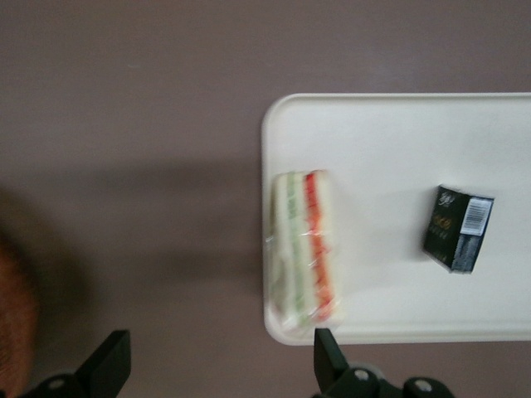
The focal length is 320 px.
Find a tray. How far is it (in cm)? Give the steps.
Pixel: (387, 147)
Edge pixels: (396, 94), (397, 341)
Span in pixels = √((397 - 396)² + (341 - 94)²) = 247 px
Physical span ≈ 26.9 cm
Depth = focal length × physical span / span in pixels = 320 × 26.9 / 247 = 34.9 cm
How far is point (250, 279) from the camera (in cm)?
35.1
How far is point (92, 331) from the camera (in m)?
0.362
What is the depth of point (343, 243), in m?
0.340
